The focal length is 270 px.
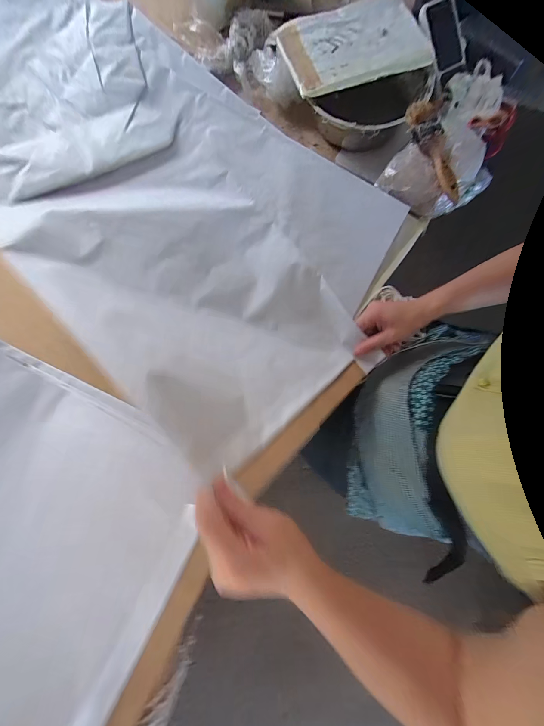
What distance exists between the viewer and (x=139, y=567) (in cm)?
32.6

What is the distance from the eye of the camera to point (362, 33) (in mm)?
510

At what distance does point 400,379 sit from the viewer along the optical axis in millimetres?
405

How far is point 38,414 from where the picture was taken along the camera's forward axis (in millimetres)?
381

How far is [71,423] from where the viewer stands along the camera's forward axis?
0.383m

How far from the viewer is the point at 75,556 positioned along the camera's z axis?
12.98 inches

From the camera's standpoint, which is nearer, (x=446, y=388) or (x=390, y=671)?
(x=390, y=671)

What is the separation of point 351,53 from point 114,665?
987 mm

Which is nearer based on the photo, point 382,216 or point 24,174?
point 24,174

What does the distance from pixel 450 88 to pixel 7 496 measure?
1.006 meters

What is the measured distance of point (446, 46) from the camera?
503mm

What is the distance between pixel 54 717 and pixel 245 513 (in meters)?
0.329

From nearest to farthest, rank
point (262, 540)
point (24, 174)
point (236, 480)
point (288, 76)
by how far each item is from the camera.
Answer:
point (262, 540) → point (236, 480) → point (24, 174) → point (288, 76)

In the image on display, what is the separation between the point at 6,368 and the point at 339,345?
49.9cm

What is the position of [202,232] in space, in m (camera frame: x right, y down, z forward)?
(-0.106, -0.201, 0.409)

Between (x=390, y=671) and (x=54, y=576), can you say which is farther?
(x=54, y=576)

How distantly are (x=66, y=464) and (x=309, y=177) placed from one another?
1.962 feet

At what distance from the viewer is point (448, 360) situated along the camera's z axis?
1.257 feet

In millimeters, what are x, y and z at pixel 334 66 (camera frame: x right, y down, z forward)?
(114, -540, 485)

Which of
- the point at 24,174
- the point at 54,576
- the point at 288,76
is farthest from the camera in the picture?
the point at 288,76

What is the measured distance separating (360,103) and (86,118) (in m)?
0.491

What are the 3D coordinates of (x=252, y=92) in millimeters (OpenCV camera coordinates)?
(-40, -567, 558)

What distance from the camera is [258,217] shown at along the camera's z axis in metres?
0.457
